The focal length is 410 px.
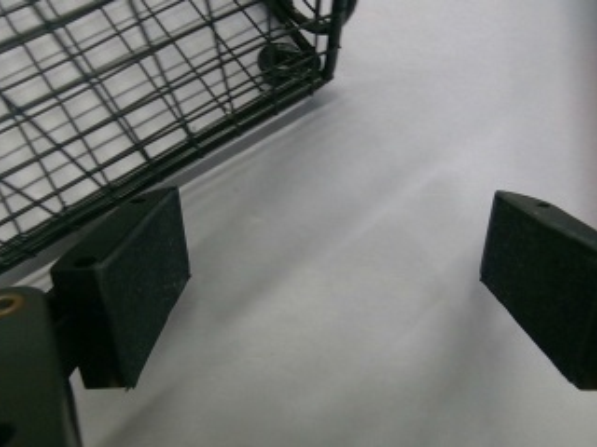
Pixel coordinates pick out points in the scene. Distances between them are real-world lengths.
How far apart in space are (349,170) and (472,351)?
0.203ft

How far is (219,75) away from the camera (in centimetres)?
13.2

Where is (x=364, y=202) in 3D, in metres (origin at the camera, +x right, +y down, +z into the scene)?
(0.020, -0.006, 0.121)

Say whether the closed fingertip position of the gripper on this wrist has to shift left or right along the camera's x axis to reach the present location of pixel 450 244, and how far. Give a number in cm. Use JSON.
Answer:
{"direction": "right", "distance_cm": 3.7}

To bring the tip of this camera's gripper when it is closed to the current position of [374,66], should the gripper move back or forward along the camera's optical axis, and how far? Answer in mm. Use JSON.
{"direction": "forward", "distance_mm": 28}

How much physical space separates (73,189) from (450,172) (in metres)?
0.114

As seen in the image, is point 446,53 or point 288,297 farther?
point 446,53

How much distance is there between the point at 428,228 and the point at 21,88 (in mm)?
132

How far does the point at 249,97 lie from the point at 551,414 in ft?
0.409

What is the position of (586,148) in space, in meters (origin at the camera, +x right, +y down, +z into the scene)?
(0.093, -0.024, 0.127)

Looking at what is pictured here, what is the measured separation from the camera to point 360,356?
0.107 metres

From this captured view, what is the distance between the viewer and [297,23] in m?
0.132

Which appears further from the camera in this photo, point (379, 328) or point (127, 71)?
point (127, 71)

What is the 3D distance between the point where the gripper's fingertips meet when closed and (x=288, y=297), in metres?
0.027

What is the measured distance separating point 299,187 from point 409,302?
0.046 metres

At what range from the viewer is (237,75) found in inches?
5.14

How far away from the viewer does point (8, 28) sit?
0.442 feet

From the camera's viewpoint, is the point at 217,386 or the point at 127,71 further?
the point at 127,71

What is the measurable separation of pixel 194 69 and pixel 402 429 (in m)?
0.115

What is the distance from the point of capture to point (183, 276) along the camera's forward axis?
4.41 inches

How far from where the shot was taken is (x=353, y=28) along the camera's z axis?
0.139 meters

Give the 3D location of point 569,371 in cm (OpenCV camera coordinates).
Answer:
(5.1, 2.8, 7.5)

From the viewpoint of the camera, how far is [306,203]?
120 millimetres

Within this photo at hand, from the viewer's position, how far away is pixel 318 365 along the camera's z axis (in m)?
0.106

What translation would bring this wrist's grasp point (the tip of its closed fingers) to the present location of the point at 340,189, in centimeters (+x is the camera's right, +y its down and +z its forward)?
(0.5, -0.6, 1.4)
